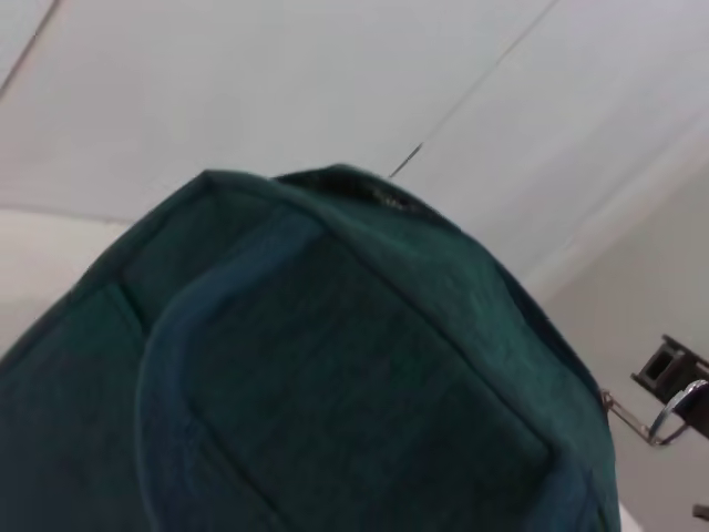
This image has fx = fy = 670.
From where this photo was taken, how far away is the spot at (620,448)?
Approx. 1.63 m.
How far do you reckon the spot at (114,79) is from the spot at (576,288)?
Approx. 1.47 m.
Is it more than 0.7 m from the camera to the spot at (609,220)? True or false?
True.
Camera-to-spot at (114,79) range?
Approx. 0.38 m.
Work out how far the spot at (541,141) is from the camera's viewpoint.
Approx. 0.82 m.
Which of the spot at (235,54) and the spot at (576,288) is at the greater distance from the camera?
The spot at (576,288).
